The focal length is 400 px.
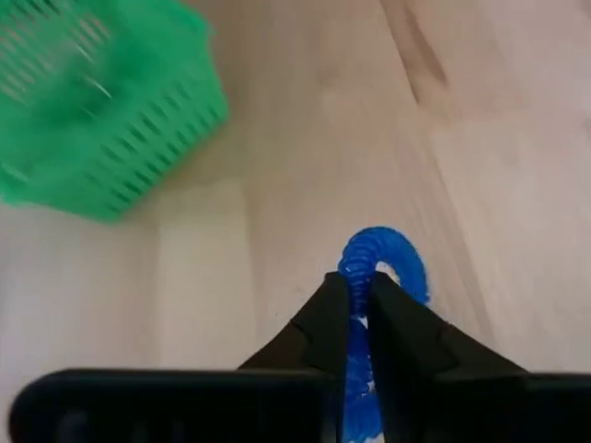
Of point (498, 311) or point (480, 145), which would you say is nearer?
point (498, 311)

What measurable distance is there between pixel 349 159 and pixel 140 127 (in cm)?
9.6

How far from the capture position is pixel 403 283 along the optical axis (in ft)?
0.414

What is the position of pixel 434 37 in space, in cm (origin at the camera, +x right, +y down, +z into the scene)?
(7.4, -9.8, 20.7)

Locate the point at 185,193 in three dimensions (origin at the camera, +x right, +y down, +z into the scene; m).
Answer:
(-0.057, -0.014, 0.211)

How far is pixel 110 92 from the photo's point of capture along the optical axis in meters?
0.241

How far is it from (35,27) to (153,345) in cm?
21.3

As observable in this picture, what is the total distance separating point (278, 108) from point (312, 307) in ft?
0.513

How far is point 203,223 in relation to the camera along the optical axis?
0.658 feet

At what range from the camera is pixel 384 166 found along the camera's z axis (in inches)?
7.27

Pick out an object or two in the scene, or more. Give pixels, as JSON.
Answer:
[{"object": "small thin blue loop-shaped ring", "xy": [377, 266]}]

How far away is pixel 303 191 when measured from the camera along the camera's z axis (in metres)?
0.192

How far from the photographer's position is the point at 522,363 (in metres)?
0.137

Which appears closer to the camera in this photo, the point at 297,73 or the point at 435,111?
the point at 435,111

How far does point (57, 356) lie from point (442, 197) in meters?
0.193

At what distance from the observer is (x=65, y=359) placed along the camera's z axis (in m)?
0.191

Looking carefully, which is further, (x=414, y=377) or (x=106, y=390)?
(x=414, y=377)

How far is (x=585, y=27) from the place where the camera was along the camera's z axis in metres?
0.185
